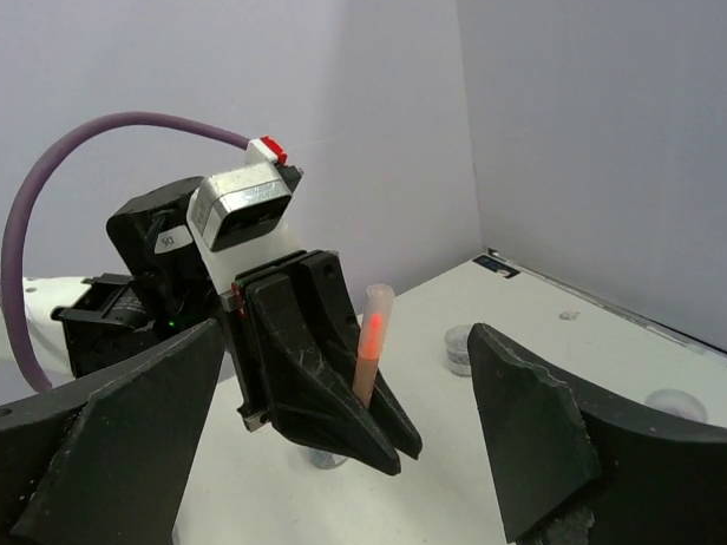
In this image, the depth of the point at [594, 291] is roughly 0.801 m.
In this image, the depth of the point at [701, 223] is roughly 0.598 m.
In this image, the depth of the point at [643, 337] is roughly 0.671 m.
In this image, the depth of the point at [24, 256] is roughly 0.641 m.
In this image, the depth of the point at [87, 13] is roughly 0.585 m.
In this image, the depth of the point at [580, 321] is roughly 0.731 m.
